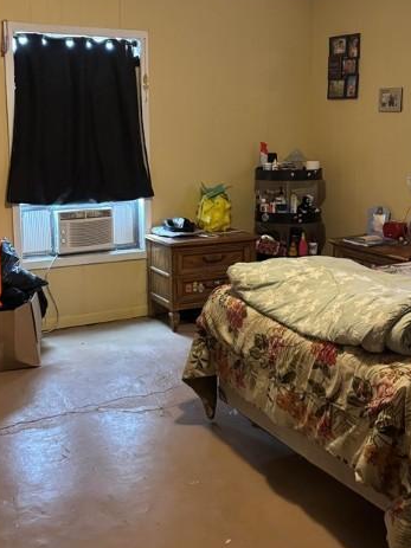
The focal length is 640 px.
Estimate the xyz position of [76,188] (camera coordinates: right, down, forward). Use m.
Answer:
(-0.90, -0.60, 4.43)

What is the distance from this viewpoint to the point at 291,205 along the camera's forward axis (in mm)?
4866

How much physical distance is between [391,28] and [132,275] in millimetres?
2528

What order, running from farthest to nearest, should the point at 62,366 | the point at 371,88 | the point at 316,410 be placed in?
the point at 371,88 → the point at 62,366 → the point at 316,410

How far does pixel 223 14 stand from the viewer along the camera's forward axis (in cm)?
473

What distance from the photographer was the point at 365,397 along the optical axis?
2.16 m

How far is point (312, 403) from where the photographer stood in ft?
7.81

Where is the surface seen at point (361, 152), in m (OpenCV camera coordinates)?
(1.16, -0.91, 4.79)

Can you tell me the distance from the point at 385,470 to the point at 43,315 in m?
2.70

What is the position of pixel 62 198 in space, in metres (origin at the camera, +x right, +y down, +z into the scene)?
(-0.99, -0.52, 4.38)

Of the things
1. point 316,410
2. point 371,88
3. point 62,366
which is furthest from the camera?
point 371,88

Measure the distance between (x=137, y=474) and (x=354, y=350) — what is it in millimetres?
1104

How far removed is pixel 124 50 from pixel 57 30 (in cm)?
50

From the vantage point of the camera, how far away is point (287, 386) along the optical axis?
98.5 inches

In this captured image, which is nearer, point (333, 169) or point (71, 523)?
point (71, 523)

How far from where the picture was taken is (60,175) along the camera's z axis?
4.35 m

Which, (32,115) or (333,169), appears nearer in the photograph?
(32,115)

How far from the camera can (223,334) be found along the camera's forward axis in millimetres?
2885

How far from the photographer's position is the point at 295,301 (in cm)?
260

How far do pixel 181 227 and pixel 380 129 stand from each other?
1.59 metres

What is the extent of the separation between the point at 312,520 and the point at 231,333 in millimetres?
786

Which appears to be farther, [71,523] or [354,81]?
[354,81]

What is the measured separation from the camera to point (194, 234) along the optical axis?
4.63 metres
